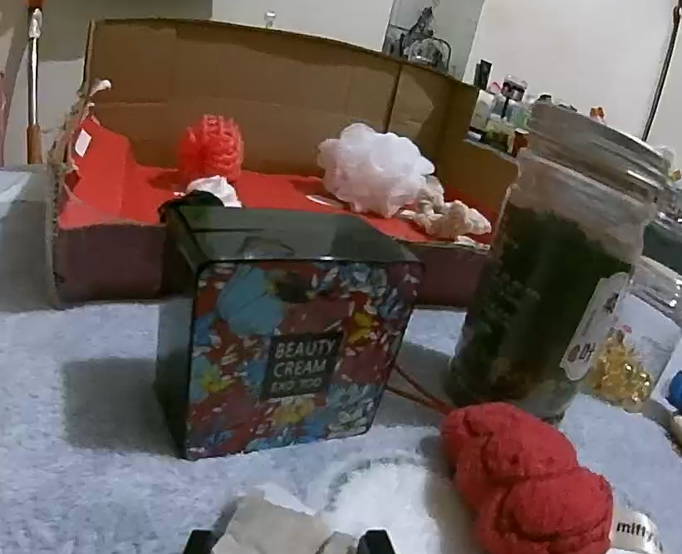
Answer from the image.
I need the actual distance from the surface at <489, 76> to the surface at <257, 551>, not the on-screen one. They're about 1687 millimeters apart.
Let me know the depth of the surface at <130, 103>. I'd say 395 millimeters.
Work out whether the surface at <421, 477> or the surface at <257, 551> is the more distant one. It's the surface at <421, 477>.
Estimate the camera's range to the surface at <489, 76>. Around 1532 millimeters.
